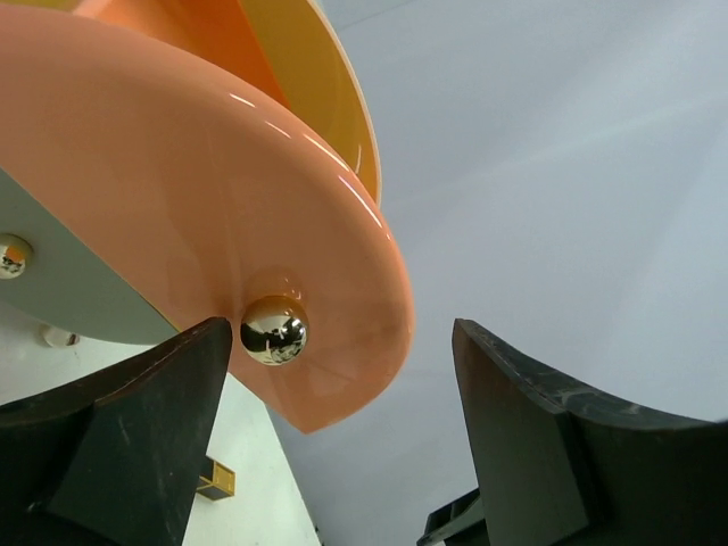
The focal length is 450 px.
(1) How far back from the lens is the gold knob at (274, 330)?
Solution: about 14.1 cm
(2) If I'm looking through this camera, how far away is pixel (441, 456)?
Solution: about 67.7 cm
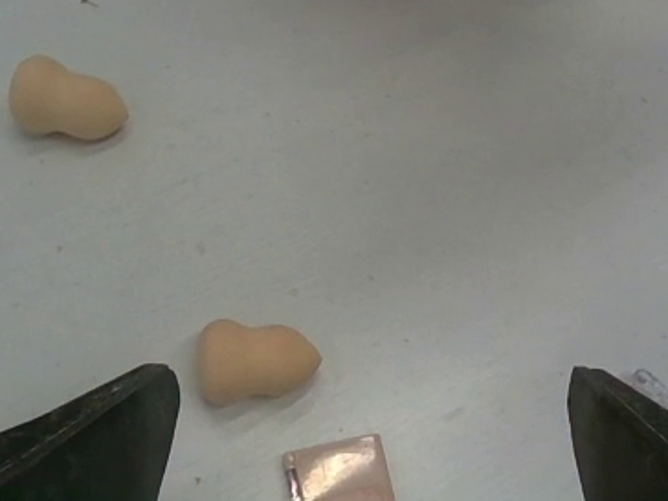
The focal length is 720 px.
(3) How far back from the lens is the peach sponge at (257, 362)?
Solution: about 32.2 cm
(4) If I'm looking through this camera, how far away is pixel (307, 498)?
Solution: about 31.8 cm
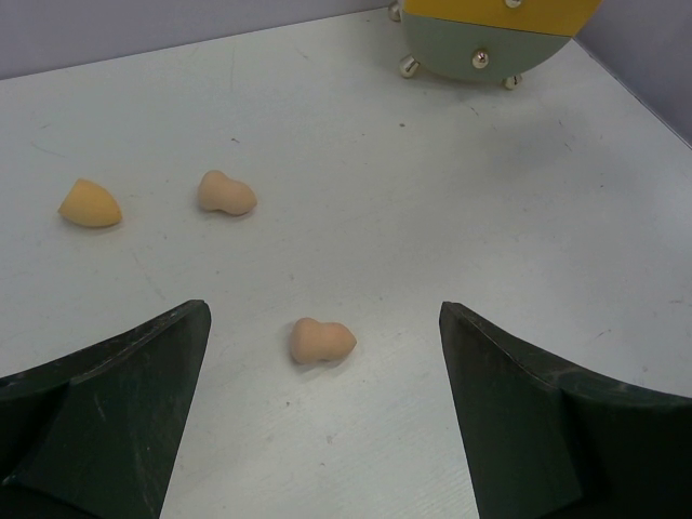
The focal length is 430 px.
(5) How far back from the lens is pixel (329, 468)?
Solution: about 33.9 cm
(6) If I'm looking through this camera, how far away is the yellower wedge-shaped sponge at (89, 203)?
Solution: about 37.7 cm
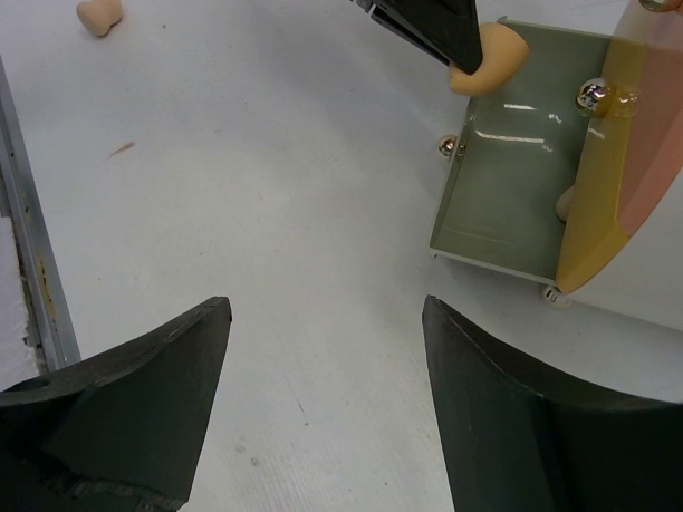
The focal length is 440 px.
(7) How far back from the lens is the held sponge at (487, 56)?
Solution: about 28.4 cm
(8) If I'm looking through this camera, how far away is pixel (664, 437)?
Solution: about 4.3 cm
